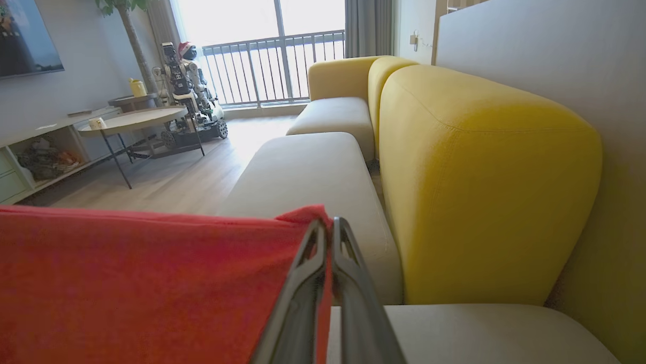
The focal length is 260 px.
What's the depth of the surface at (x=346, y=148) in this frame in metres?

1.30 meters

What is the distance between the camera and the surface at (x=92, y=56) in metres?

2.66 meters

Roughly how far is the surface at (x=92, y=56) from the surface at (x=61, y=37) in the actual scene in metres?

0.30 meters

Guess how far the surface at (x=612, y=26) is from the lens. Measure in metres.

0.41 meters

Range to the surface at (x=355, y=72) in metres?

2.62 meters

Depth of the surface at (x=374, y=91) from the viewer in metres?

1.74 meters

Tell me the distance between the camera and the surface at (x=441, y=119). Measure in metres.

0.52 meters

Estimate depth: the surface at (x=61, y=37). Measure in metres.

2.37 meters

